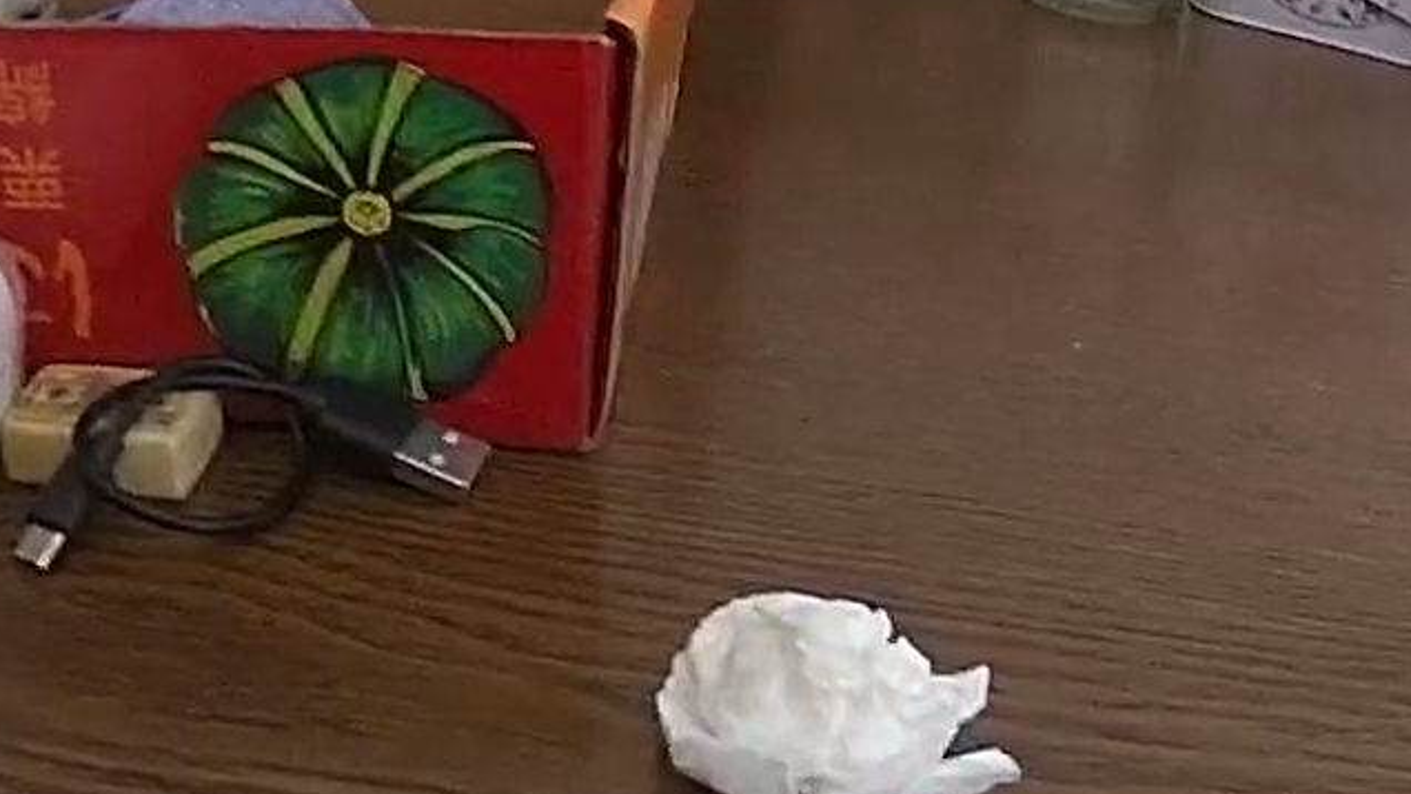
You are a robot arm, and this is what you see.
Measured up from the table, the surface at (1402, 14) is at 0.018 m.
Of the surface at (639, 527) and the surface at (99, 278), the surface at (639, 527) is lower.
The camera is 0.138 m above the table.
